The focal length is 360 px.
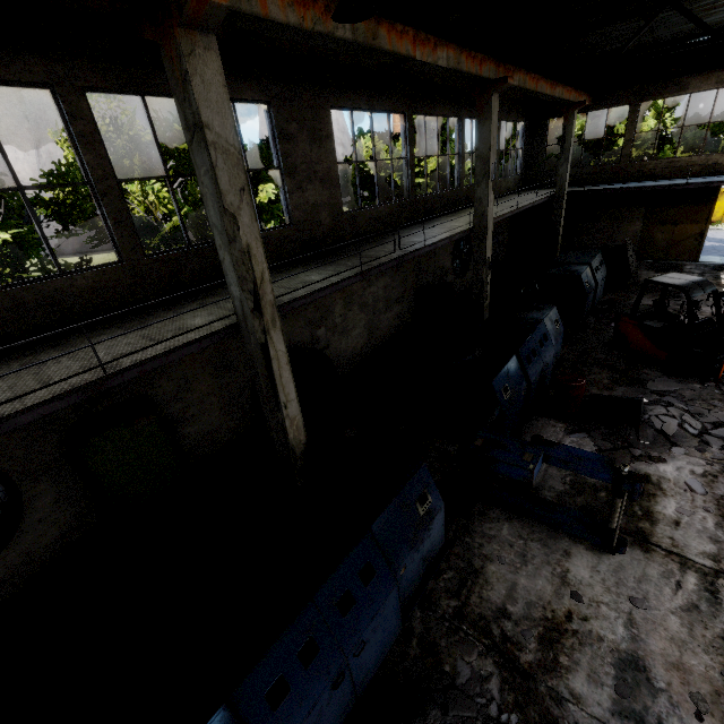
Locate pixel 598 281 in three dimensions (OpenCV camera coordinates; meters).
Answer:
(9.56, -3.26, 14.60)

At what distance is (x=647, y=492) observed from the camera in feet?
22.4

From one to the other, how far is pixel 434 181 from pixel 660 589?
22.0 metres

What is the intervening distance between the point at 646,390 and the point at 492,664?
823 cm

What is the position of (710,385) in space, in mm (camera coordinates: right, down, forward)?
(9106, 605, 9445)

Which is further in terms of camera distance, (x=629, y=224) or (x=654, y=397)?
(x=629, y=224)

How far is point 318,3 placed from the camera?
17.0 feet

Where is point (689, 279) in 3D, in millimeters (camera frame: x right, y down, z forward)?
(9012, -2257, 9961)

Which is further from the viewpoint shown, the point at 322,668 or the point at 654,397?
the point at 654,397

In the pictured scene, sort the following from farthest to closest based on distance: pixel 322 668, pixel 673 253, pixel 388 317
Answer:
pixel 673 253
pixel 388 317
pixel 322 668

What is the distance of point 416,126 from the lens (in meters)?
22.7

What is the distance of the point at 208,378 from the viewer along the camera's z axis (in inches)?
327

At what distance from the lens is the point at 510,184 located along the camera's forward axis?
799 inches

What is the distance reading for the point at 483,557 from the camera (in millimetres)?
6070

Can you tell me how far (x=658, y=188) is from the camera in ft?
54.6

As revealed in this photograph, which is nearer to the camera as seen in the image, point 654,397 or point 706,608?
point 706,608

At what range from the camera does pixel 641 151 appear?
34188 mm

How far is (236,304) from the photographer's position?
5.52 metres

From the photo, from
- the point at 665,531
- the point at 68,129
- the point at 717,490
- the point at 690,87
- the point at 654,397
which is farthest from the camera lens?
the point at 690,87

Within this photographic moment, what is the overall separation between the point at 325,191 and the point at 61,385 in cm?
784

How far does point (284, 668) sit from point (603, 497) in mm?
6254

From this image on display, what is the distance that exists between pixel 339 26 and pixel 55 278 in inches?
235

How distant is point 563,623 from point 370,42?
9488 millimetres
